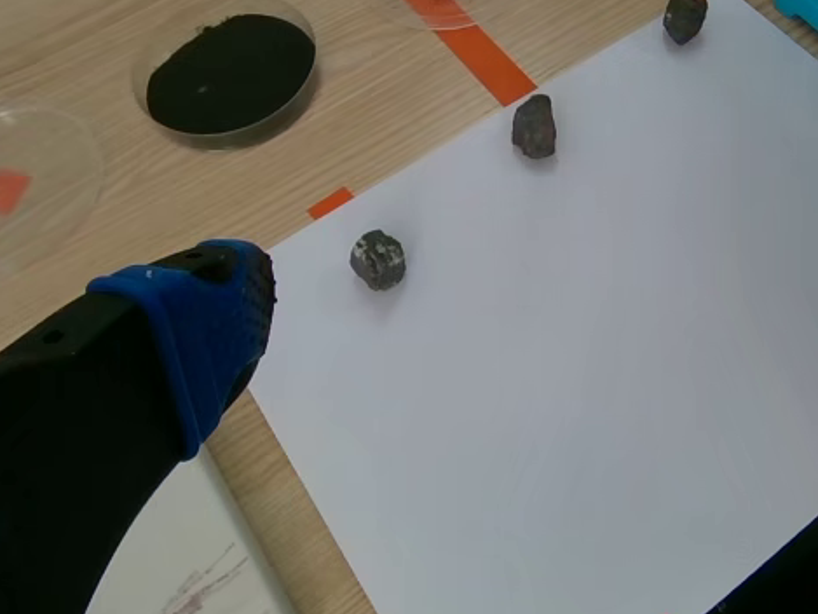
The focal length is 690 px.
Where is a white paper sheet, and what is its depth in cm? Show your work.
Position in the image: (555, 442)
Opposite edges: (548, 161), (782, 545)
Size in pixels = sqrt((782 - 548)^2 + (545 - 161)^2) = 450 px
Actual size: about 17.6 cm
Depth = focal length * actual size / size in pixels = 690 * 17.6 / 450 = 27.0 cm
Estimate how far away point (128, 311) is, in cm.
7.8
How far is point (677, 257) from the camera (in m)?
0.28
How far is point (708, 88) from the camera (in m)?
0.32
